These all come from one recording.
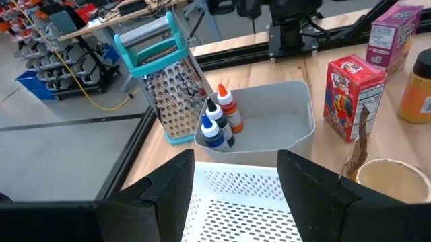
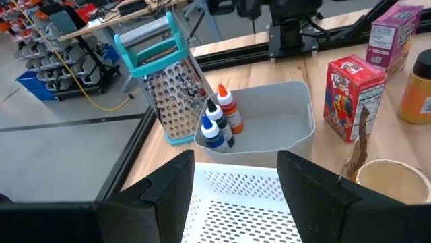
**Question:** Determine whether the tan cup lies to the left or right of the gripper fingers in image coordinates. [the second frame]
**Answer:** right

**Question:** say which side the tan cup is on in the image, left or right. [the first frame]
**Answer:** right

